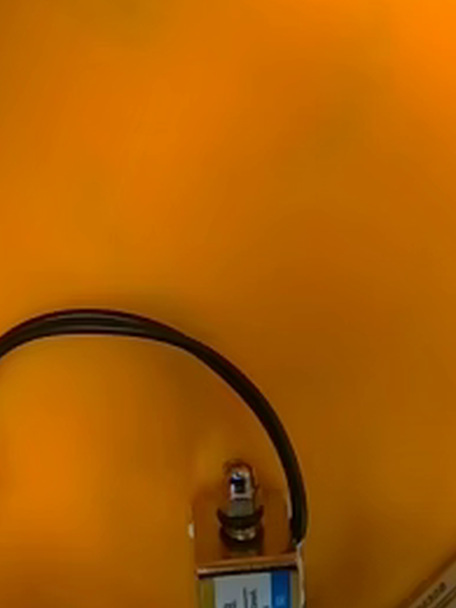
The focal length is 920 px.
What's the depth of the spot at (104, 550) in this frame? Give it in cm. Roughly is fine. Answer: 14 cm
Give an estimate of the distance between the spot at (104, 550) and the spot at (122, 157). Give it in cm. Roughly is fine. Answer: 6 cm
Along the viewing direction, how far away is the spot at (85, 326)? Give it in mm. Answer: 122 mm
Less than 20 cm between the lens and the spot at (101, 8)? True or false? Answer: True
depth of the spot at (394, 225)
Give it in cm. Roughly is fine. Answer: 12 cm
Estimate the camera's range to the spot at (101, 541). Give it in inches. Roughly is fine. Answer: 5 in
